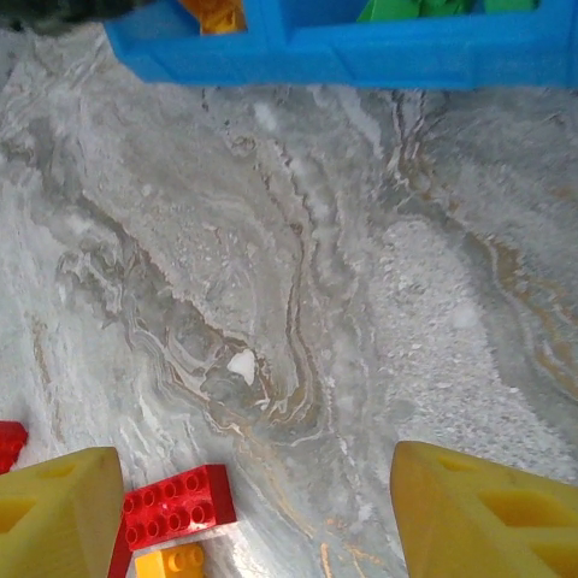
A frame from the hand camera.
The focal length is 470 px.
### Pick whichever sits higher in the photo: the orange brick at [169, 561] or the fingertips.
The fingertips are higher in the photo.

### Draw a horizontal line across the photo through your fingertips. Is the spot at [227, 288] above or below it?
In the photo, the spot at [227, 288] is above the fingertips.

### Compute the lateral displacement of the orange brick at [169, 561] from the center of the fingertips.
Lining my fingers up with the orange brick at [169, 561] takes a sideways move of 44 mm left.

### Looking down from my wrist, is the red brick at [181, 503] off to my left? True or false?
true

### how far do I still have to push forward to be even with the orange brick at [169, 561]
In the pointing direction, the distance still to close between the jaws and the orange brick at [169, 561] is 89 mm.

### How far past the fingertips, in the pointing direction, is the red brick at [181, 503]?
For the fingertips to be even with the red brick at [181, 503], the arm must advance 115 mm.

